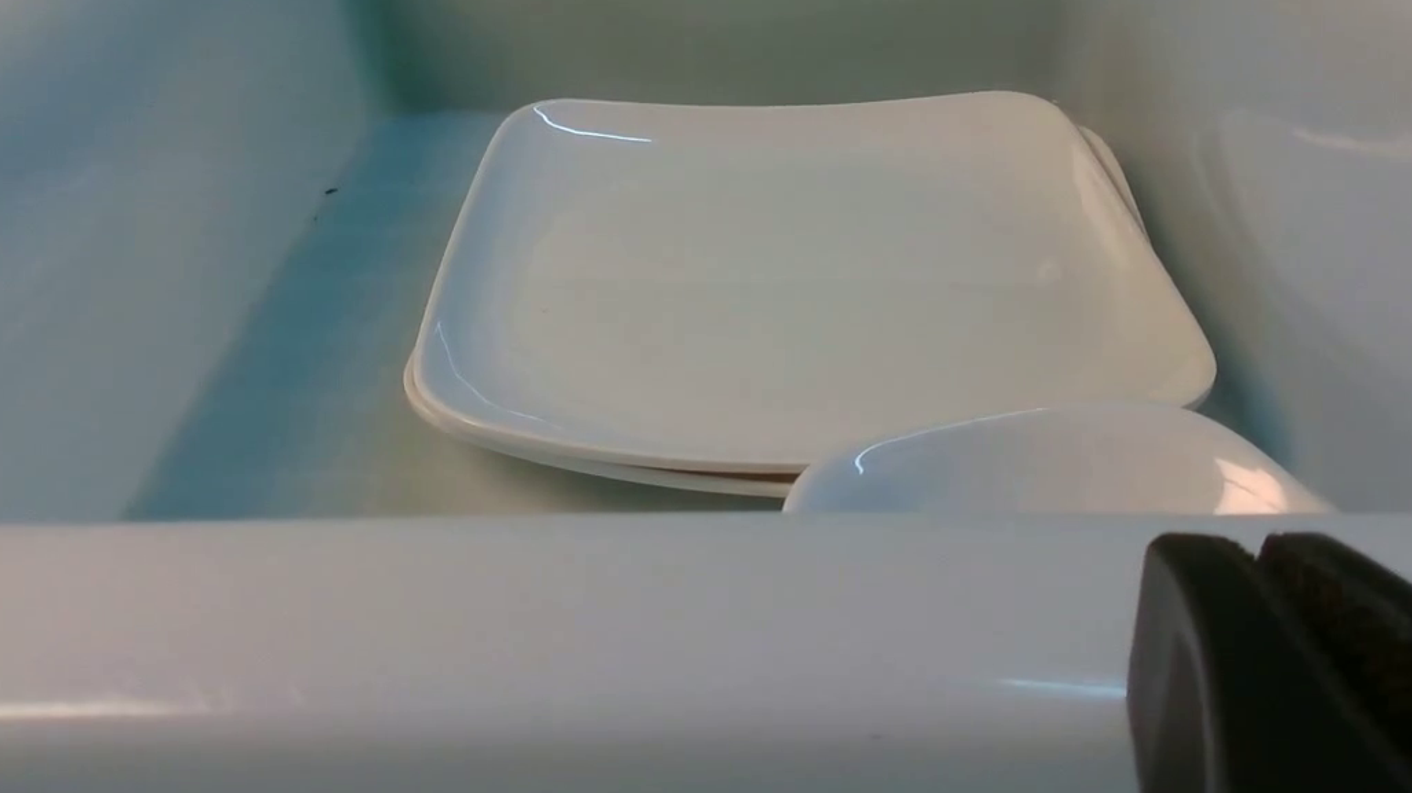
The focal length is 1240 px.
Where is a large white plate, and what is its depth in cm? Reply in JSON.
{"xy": [754, 286], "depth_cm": 44.8}
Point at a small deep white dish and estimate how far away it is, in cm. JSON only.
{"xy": [1089, 458], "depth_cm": 32.0}
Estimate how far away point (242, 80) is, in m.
0.456
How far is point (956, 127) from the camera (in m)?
0.539
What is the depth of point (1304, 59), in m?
0.366
